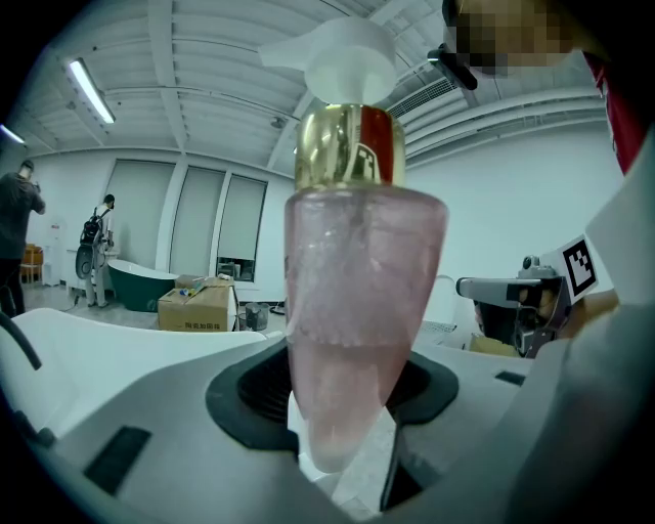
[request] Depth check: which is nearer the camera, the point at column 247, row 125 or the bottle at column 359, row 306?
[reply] the bottle at column 359, row 306
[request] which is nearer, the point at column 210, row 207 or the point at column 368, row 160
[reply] the point at column 368, row 160
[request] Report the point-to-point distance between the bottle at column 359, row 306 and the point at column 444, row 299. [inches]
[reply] 72.8 inches
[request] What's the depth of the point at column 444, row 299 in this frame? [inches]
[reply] 55.3 inches
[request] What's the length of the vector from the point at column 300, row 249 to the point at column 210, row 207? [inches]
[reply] 146.0 inches
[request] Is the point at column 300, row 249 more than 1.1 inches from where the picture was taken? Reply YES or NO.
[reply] YES
